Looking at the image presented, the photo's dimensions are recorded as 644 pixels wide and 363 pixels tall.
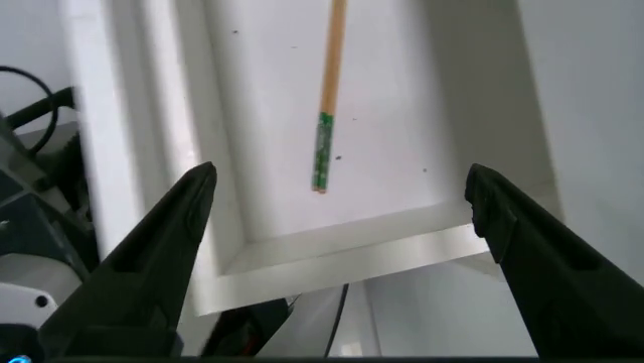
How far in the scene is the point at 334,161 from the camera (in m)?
0.311

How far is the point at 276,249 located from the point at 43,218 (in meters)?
0.161

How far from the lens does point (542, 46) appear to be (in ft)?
0.443

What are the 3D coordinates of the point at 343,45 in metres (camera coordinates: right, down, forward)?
(0.023, -0.130, 0.316)

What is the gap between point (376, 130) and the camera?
0.316m

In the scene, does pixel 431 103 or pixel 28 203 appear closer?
pixel 28 203

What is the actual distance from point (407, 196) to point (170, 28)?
0.774ft

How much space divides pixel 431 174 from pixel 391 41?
0.446 feet

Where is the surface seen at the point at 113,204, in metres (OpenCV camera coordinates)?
(-0.088, 0.010, 0.138)

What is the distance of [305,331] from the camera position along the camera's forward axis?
440mm

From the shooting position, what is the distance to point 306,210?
1.007 feet

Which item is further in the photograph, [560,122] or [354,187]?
[354,187]

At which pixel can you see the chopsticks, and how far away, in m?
(327, 120), 0.311 m

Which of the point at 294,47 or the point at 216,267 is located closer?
the point at 216,267

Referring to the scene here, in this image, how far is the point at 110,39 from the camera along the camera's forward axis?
0.138m

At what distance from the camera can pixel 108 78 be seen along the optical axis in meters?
0.138

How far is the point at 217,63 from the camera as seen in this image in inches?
12.23

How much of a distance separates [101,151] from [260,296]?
0.332 feet
